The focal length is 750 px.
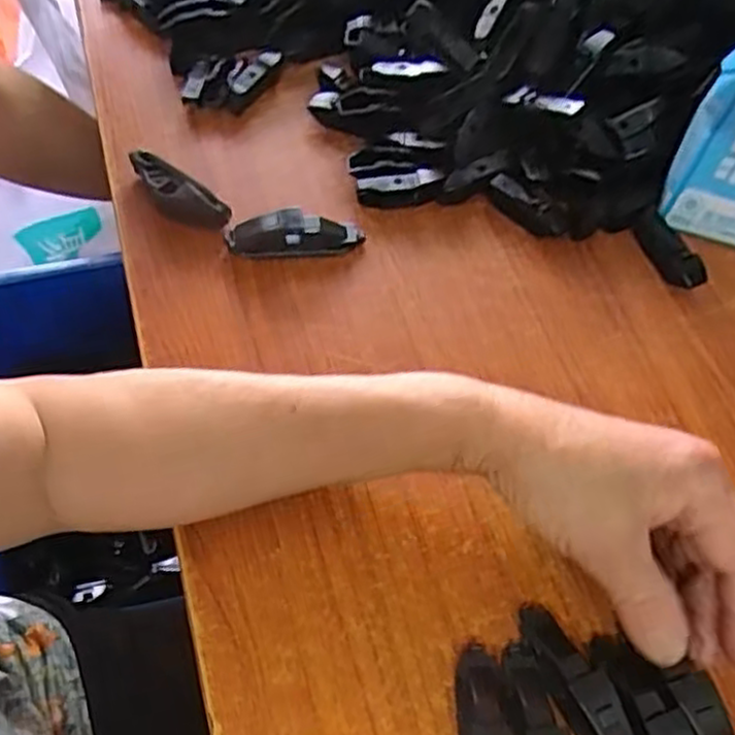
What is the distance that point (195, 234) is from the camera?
0.47 metres

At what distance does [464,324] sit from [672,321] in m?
0.12

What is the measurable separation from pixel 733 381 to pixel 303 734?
300 millimetres

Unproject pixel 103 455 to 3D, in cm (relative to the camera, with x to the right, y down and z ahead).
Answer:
(-12.3, 4.1, 32.9)

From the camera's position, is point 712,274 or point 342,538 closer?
point 342,538

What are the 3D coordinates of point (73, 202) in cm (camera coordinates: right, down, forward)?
(-36.8, -19.9, 91.5)

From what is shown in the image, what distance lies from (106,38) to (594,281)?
1.275ft

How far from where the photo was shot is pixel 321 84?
0.54 metres

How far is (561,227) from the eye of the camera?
49.4 centimetres

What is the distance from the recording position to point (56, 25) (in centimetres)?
76.5

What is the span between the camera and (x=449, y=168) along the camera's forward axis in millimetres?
501

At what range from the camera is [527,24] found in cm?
52.2

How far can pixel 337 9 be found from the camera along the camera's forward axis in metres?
0.54

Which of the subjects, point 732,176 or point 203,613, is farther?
point 732,176

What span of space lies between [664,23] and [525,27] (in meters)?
0.08

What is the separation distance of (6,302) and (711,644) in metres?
0.74

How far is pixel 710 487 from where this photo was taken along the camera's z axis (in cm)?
32.4

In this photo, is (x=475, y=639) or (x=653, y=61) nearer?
(x=475, y=639)

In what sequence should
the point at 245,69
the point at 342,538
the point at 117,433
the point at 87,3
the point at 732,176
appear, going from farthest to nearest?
the point at 87,3 > the point at 245,69 > the point at 732,176 > the point at 342,538 > the point at 117,433

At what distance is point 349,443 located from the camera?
0.34 meters

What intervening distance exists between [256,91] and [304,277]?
16.2 centimetres

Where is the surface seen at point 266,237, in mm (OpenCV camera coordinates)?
(-64, -74, 456)

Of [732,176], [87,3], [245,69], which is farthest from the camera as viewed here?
[87,3]
